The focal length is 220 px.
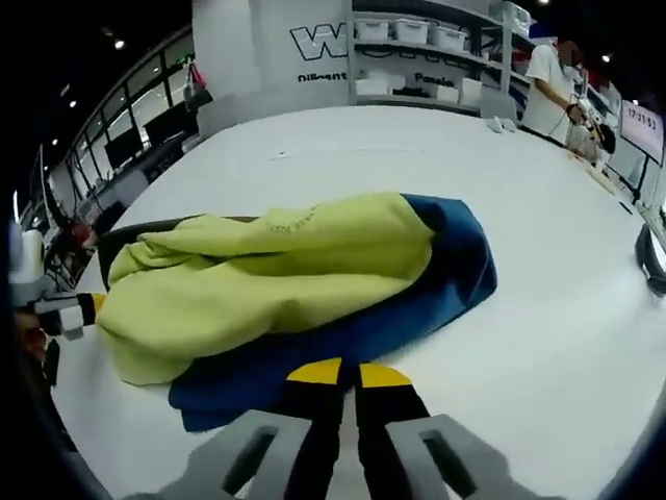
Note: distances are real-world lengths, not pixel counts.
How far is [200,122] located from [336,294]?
248.7 centimetres

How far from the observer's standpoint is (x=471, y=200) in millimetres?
234

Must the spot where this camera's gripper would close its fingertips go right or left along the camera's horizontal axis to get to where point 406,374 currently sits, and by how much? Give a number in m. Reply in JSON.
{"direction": "right", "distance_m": 0.026}

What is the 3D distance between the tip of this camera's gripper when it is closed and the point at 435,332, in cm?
5.0

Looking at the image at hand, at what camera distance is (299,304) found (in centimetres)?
11.7

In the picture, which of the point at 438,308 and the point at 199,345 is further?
the point at 438,308

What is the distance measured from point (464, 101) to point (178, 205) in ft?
7.79

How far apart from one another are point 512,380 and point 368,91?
2.08 m

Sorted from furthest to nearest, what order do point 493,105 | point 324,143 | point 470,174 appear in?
point 493,105 > point 324,143 > point 470,174

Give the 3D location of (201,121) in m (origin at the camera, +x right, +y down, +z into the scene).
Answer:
(-1.452, -1.410, 1.539)

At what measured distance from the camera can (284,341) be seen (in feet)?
0.40

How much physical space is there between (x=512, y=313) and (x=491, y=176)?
0.26 m

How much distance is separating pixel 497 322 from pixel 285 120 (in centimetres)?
81.6

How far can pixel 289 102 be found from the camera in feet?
2.69

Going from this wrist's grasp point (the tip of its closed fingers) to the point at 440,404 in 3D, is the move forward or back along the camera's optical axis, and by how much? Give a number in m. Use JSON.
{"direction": "back", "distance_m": 0.027}

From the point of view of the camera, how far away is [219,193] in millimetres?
294

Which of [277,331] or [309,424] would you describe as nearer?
[309,424]

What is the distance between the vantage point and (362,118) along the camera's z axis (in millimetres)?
566

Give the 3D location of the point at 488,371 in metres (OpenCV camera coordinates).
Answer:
(0.095, 0.073, 0.109)

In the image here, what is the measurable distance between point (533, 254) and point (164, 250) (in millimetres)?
379

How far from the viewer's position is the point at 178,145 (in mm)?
1479

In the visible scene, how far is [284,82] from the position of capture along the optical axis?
1785 mm

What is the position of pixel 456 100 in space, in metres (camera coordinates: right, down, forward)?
(1.100, -1.576, 1.532)

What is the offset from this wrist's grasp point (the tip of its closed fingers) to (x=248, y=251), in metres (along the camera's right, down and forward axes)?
(-0.075, -0.061, 0.009)

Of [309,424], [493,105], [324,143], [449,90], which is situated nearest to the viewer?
[309,424]

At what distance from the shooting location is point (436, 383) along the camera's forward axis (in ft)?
0.36

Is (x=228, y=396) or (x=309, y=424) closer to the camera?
(x=309, y=424)
